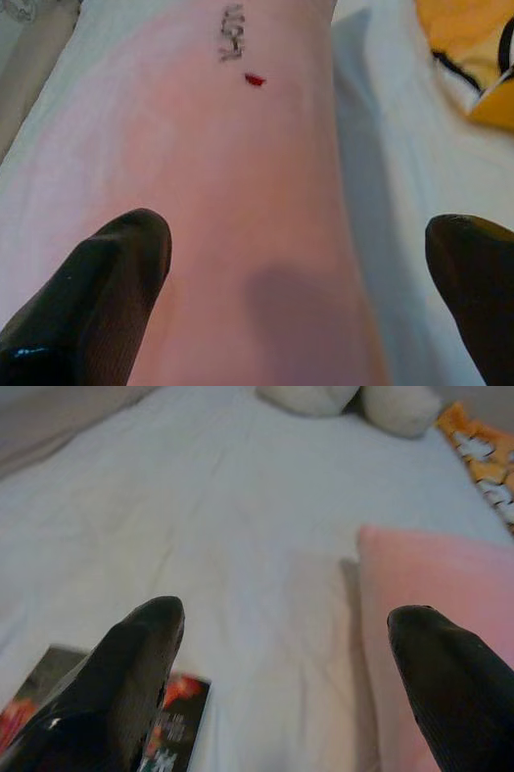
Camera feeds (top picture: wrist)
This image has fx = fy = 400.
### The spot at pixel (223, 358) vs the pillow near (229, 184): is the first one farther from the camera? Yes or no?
no

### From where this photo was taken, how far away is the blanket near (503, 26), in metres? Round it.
approx. 0.22 metres

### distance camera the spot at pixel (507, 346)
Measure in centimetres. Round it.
approx. 7 centimetres

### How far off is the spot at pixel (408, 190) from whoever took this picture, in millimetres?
approx. 225 millimetres

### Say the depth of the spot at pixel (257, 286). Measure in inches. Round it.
approx. 6 inches

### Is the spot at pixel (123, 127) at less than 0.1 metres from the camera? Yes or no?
no

